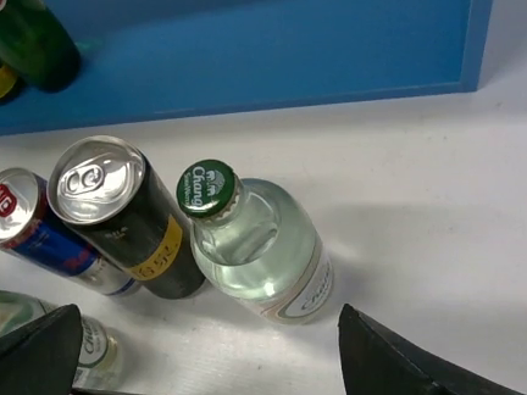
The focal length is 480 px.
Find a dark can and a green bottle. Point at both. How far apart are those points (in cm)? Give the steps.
Dark can: pixel (107, 193), depth ~ 24.8 cm
Green bottle: pixel (4, 12), depth ~ 40.5 cm
Gap in the image plane ~ 21.8 cm
Depth gap = 40.5 - 24.8 = 15.7 cm
Distance = sqrt(gap in the image plane**2 + depth gap**2) = sqrt(21.8**2 + 15.7**2) = 26.9 cm
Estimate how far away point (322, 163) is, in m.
0.372
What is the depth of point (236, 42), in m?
0.428
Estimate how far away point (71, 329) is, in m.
0.140
